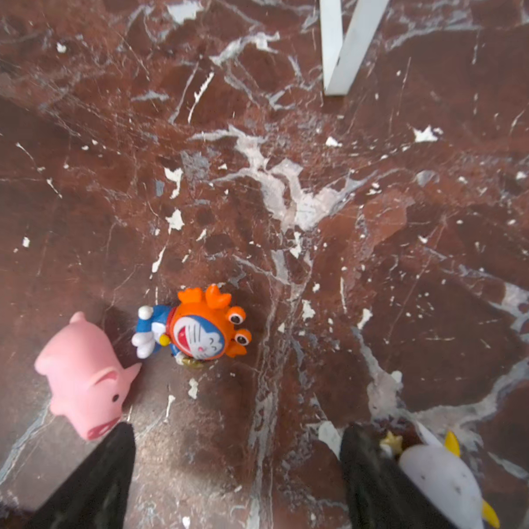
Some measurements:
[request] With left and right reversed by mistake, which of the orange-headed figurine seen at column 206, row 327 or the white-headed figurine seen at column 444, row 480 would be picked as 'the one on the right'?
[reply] The orange-headed figurine.
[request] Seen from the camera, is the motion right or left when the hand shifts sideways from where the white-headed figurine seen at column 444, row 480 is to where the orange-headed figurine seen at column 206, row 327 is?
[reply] Left.
